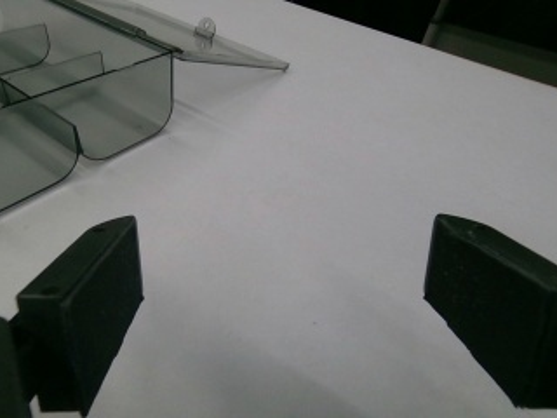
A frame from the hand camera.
For the surface at (79, 53) versus the surface at (449, 32), closer to the camera is the surface at (79, 53).
The surface at (343, 288) is at a depth of 15.2 centimeters.
The surface at (93, 197) has a depth from the camera of 16.6 centimeters.
The surface at (368, 53) has a depth from the camera of 35.3 centimeters.
Looking through the camera, the surface at (112, 267) is about 7.6 centimeters away.
Along the camera's viewing axis, the surface at (395, 23) is 165.8 centimeters out.
distance from the surface at (395, 23) to the surface at (79, 53) is roughly 170.6 centimeters
The estimated distance from the surface at (93, 197) to the surface at (368, 53) is 28.6 centimeters.
